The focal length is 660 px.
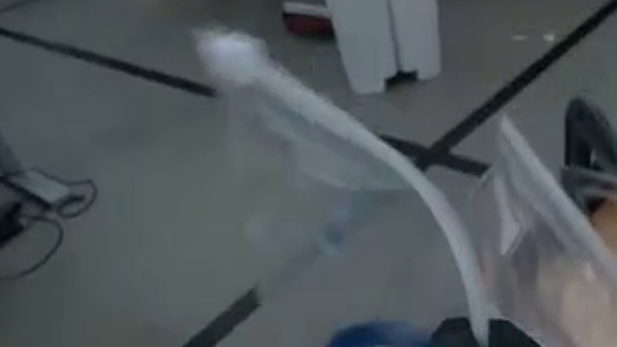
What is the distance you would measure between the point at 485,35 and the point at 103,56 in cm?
186.0

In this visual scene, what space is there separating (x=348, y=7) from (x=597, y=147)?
1930mm

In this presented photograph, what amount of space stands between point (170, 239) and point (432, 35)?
1180 millimetres

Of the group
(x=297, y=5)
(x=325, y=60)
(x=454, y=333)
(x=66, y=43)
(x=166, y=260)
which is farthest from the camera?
(x=66, y=43)

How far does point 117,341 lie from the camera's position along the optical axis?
1.72 m

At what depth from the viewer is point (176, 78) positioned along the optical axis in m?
3.02

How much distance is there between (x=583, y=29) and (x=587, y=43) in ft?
0.43

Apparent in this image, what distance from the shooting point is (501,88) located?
2.31 metres

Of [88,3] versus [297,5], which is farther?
[88,3]

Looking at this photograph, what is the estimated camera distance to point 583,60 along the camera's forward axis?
2350mm

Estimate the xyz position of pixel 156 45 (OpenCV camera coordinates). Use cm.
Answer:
(-70.9, -60.3, 340.7)

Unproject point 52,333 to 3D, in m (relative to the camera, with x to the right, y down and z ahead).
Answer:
(-0.654, 0.420, 1.804)

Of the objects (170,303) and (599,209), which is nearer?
(599,209)

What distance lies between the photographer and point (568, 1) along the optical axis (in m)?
2.81

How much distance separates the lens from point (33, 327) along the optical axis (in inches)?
72.71

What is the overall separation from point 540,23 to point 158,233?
172.5cm

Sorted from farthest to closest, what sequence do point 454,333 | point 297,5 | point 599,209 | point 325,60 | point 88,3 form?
point 88,3, point 297,5, point 325,60, point 599,209, point 454,333

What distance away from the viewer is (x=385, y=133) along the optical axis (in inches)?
87.83

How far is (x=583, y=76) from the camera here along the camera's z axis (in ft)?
7.38

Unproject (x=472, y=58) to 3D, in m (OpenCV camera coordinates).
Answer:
(0.644, -0.450, 2.563)

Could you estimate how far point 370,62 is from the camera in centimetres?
245.7

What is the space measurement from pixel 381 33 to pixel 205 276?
1.08 metres

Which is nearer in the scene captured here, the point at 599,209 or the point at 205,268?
the point at 599,209
